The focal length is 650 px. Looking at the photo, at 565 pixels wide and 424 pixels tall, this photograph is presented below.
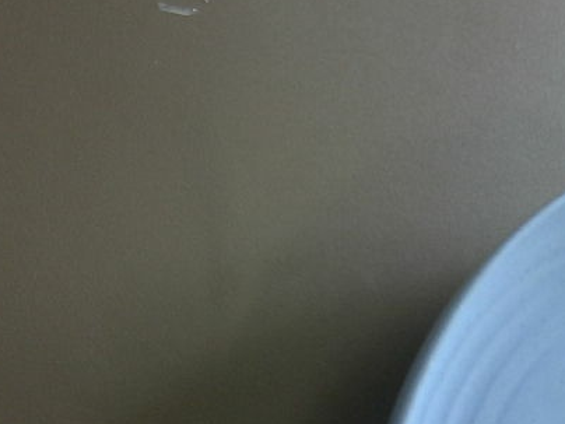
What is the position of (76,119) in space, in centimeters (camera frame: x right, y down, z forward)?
(-5.5, -2.5, 18.0)

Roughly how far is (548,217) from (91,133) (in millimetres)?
124

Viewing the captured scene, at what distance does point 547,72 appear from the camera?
221 millimetres

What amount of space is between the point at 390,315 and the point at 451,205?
0.041m

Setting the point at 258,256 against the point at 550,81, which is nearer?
the point at 258,256

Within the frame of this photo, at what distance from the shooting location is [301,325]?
0.610 feet

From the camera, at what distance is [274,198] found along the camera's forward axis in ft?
0.624

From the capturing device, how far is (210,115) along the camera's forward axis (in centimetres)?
18.9

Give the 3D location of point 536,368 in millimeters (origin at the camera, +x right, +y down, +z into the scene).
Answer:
(73, 45, 180)

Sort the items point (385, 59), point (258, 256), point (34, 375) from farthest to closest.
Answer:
point (385, 59) → point (258, 256) → point (34, 375)

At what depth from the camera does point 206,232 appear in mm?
183

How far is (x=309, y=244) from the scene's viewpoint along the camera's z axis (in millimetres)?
191

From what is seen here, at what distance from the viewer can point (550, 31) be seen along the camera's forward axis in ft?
0.736

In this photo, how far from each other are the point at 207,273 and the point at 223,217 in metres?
0.016

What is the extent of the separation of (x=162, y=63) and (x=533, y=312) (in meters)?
0.125

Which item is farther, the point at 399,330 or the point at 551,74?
the point at 551,74

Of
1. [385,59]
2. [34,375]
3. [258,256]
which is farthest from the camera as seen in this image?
[385,59]

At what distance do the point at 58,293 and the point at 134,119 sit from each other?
2.02 inches

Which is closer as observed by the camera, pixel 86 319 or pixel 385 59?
pixel 86 319

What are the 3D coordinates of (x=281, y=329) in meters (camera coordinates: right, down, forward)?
(0.000, 0.034, 0.184)

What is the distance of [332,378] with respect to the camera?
186 millimetres

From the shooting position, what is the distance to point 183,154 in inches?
7.30

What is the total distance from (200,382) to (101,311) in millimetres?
33
